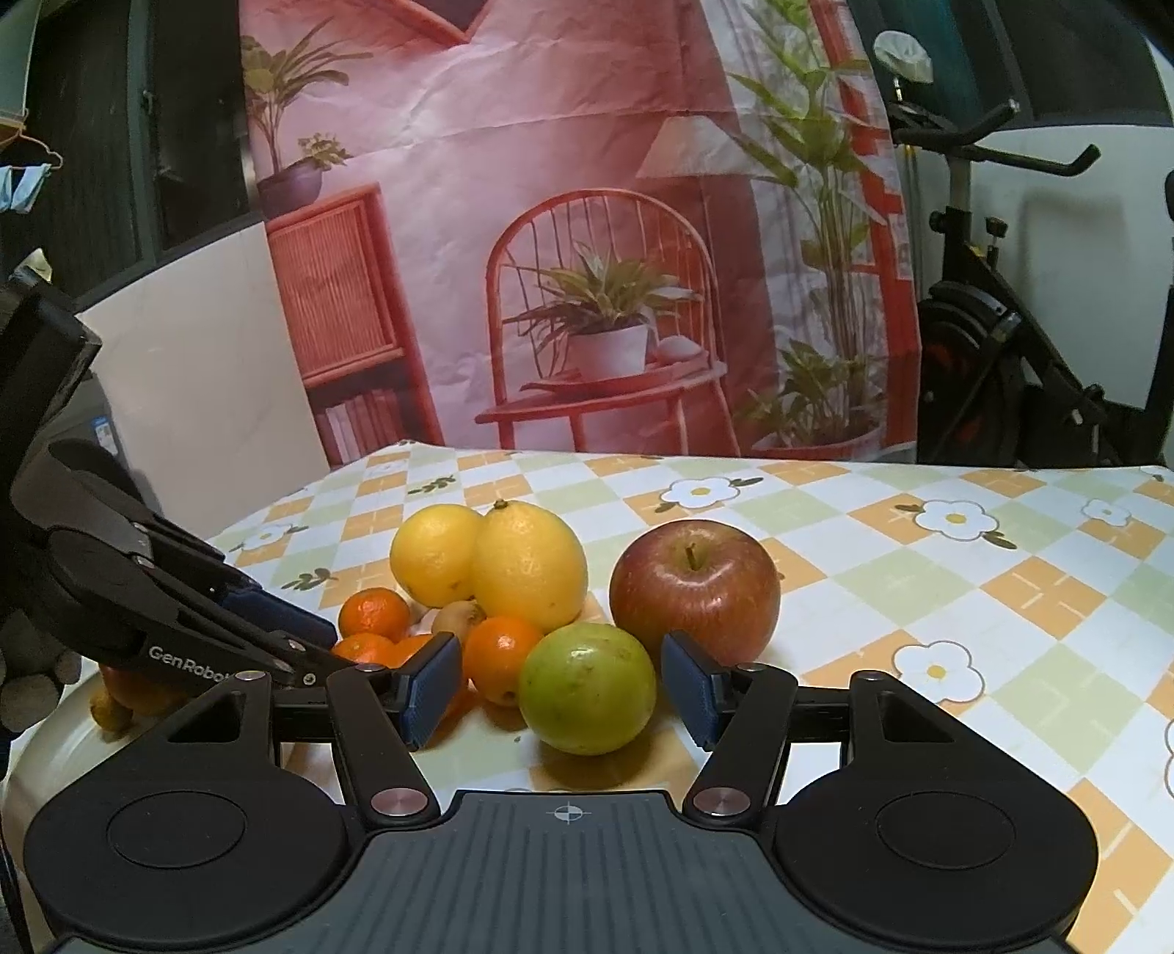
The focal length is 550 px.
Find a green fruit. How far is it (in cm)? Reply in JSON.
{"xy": [587, 686], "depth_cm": 16.6}
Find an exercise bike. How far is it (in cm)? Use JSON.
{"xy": [990, 330], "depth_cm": 81.0}
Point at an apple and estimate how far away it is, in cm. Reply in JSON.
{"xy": [694, 587], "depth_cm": 18.3}
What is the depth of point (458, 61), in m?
0.662
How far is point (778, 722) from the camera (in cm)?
7.7
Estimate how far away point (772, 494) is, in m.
0.350
